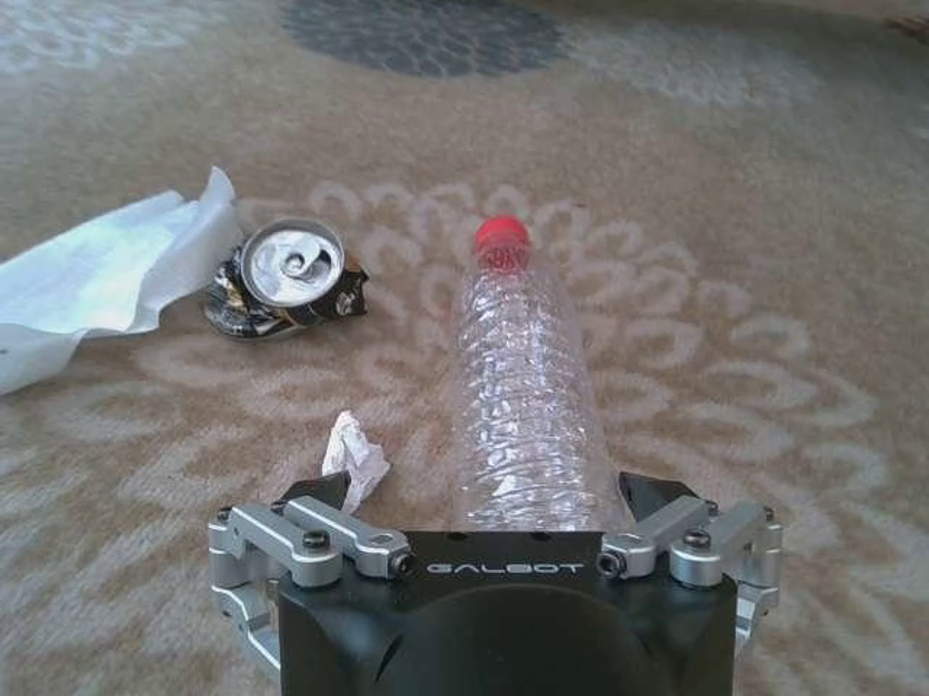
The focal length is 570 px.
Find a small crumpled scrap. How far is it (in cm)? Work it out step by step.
Pixel: (353, 460)
Opposite edges: (328, 439), (372, 491)
Size in the image = √((372 - 328)² + (491 - 439)²) = 68 px
Real size ≈ 2.9 cm
Distance from the camera = focal length × real size / size in the image = 570 × 2.9 / 68 = 24.3 cm
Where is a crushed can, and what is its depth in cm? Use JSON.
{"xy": [285, 276], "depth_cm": 29.2}
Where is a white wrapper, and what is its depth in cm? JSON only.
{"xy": [103, 276], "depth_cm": 31.9}
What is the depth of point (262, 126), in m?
0.485
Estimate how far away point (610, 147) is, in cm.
51.7
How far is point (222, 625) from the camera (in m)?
0.206
